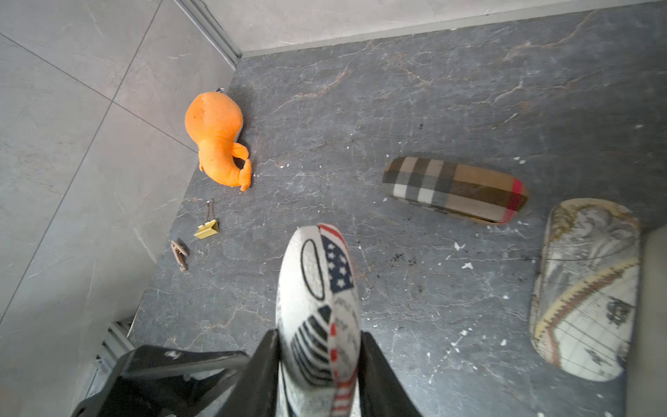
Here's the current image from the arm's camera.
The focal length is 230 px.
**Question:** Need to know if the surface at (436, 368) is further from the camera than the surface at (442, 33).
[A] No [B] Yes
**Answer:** A

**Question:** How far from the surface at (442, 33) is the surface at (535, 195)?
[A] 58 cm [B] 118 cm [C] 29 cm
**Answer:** C

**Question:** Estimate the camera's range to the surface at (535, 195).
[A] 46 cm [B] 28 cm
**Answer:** B

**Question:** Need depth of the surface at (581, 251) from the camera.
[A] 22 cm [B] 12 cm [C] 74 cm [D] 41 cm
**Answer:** A

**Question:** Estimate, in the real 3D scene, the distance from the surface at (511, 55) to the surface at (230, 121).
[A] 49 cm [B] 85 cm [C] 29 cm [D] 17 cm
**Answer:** A

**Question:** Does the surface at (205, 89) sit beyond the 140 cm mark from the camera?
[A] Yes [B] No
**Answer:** B

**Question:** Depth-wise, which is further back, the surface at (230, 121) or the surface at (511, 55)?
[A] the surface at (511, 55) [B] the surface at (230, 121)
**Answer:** B

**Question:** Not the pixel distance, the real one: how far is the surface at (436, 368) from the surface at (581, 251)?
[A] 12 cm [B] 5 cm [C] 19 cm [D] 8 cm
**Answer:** C

